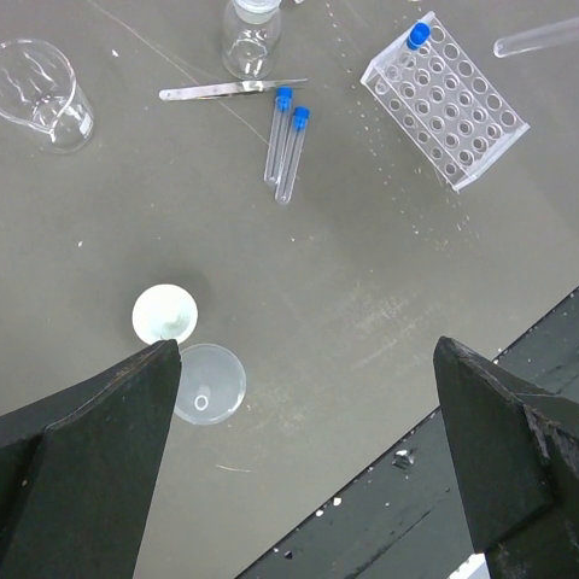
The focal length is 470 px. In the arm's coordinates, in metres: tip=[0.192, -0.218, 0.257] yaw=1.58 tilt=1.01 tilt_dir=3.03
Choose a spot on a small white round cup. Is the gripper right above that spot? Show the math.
Small white round cup: at (165, 314)
Where the gripper would land: (252, 350)
Error right in the image ≈ -0.066 m
Error up in the image ≈ 0.026 m
Image right, in the arm's axes = (cos(yaw), sin(yaw)) = (cos(1.58), sin(1.58)) = (-0.009, 1.000)
Image up, in the arm's axes = (-sin(yaw), cos(yaw)) = (-1.000, -0.009)
Move = error right × image right + error up × image up = -0.066 × (-0.009, 1.000) + 0.026 × (-1.000, -0.009) = (-0.025, -0.066) m
New position = tip + move = (0.192, -0.218) + (-0.025, -0.066) = (0.167, -0.284) m
Length of the move = √((-0.025)² + (-0.066)²) = 0.071 m
Lined up (within 0.02 m)? 0.071 ≥ 0.02, so no
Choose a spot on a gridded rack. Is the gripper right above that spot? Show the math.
Gridded rack: at (431, 87)
Where the gripper would land: (252, 350)
Error right in the image ≈ 0.161 m
Error up in the image ≈ 0.240 m
Image right, in the arm's axes = (cos(yaw), sin(yaw)) = (cos(1.58), sin(1.58)) = (-0.009, 1.000)
Image up, in the arm's axes = (-sin(yaw), cos(yaw)) = (-1.000, -0.009)
Move = error right × image right + error up × image up = 0.161 × (-0.009, 1.000) + 0.240 × (-1.000, -0.009) = (-0.241, 0.159) m
New position = tip + move = (0.192, -0.218) + (-0.241, 0.159) = (-0.049, -0.059) m
Length of the move = √((-0.241)² + 0.159²) = 0.289 m
Lined up (within 0.02 m)? 0.289 ≥ 0.02, so no
